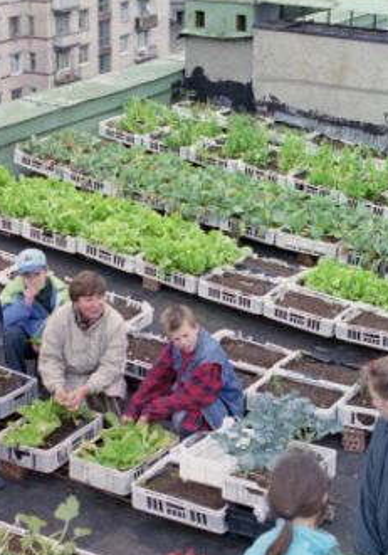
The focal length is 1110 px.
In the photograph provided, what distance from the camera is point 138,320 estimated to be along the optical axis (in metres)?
7.09

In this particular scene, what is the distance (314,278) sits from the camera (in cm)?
761

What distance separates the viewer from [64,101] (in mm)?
10318

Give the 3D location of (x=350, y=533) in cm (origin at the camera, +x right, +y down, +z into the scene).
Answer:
(76, 124, 531)

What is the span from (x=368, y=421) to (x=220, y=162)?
4.07 metres

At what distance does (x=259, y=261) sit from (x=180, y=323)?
2.59m

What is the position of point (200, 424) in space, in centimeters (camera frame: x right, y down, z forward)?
(4, 77, 581)

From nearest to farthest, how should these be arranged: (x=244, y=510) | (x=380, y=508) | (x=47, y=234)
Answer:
(x=380, y=508) < (x=244, y=510) < (x=47, y=234)

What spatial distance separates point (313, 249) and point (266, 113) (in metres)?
3.21

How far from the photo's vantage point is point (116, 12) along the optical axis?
42434mm

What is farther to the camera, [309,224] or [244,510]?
[309,224]

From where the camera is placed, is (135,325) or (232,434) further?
(135,325)

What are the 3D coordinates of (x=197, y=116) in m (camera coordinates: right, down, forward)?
(0.03, -1.51, 10.59)

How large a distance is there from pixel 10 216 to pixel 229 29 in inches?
151

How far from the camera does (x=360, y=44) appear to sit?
10533mm

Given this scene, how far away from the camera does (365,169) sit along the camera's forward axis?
30.4 ft

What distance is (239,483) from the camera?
517cm

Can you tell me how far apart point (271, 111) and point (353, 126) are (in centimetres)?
92

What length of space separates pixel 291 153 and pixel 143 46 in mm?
36305

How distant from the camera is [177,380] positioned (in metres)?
5.85

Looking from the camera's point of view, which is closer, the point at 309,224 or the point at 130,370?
the point at 130,370

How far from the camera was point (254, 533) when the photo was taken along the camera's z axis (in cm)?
519

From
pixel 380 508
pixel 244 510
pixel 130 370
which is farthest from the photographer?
pixel 130 370
